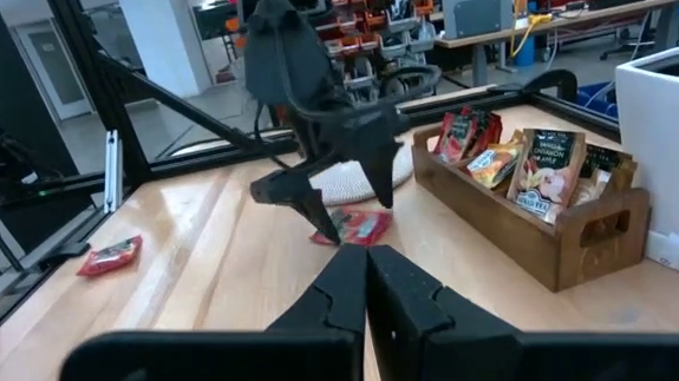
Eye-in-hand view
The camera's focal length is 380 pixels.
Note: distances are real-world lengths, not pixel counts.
Question: How long would a straight line from pixel (334, 103) to pixel (514, 119) be? A rough figure will do. Tell me briefly.
Answer: Around 0.43 m, point to point.

Question: Need to know if pixel (334, 103) is further from the camera than pixel (657, 133).
Answer: Yes

Question: For this image, is pixel (514, 119) less than 1.6 m away from the camera?
Answer: Yes

Question: camera to pixel (344, 235) distance pls
A rough figure will do. Tell me briefly.
Answer: 0.42 m, roughly.

Question: What is the distance between the camera and pixel (461, 260)? A rough figure will do. Tell me briefly.
Answer: Somewhere near 0.35 m.

Question: Which is further into the scene, pixel (7, 332) or pixel (341, 276)? Tell me briefly.
Answer: pixel (7, 332)

